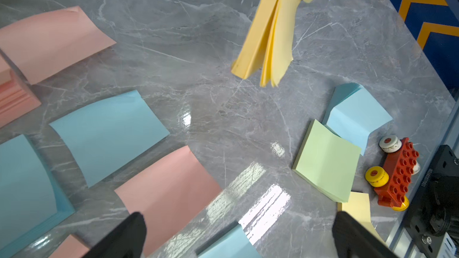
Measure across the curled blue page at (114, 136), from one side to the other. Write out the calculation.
Real size ≈ 6.2 cm
Edge pixels: (93, 102), (130, 161)
Size in pixels = sqrt((130 - 93)^2 + (161 - 102)^2) = 70 px
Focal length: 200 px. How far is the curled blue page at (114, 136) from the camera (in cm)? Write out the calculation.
Depth = focal length * real size / size in pixels = 200 * 6.2 / 70 = 17.7 cm
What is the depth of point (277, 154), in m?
0.259
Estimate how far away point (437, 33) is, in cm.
47.9
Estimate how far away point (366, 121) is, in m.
0.301
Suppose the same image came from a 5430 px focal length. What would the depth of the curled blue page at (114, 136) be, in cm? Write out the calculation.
Depth = focal length * real size / size in pixels = 5430 * 6.2 / 70 = 480.9 cm
